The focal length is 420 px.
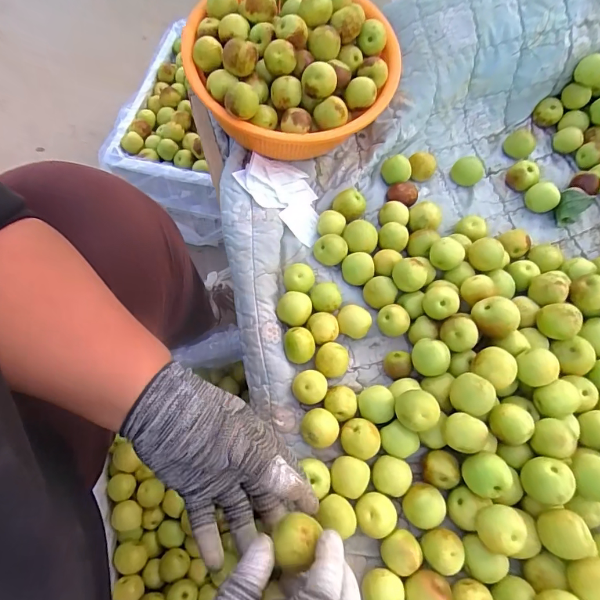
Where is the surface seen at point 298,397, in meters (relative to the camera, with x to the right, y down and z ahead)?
(-0.003, 0.097, 0.421)

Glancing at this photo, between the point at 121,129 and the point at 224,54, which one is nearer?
the point at 224,54

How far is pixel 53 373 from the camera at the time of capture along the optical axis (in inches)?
10.64

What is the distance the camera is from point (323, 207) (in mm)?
541

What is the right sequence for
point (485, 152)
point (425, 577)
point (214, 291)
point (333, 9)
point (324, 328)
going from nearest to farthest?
point (425, 577), point (324, 328), point (333, 9), point (485, 152), point (214, 291)

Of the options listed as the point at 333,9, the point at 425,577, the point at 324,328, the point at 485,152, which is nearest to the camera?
the point at 425,577

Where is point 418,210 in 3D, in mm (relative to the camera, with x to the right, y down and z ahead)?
(142, -109, 523)

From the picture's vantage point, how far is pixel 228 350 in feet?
1.994

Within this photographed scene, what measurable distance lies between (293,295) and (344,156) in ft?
0.798

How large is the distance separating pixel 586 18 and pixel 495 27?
0.125 meters

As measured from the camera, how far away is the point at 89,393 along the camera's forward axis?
280mm

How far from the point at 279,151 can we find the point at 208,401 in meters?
0.346

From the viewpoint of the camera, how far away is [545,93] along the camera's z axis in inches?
24.67

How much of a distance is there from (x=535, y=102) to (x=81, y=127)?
111.1 centimetres

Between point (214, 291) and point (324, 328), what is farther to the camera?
point (214, 291)

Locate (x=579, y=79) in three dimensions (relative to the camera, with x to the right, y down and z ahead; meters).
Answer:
(0.380, -0.302, 0.602)

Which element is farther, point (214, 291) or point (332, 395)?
point (214, 291)

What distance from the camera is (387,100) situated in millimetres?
528

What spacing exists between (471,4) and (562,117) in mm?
208

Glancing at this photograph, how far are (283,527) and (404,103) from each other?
1.712 ft

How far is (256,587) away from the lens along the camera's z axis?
0.279 meters

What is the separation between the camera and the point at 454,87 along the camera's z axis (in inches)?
23.34

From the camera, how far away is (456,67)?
576 mm
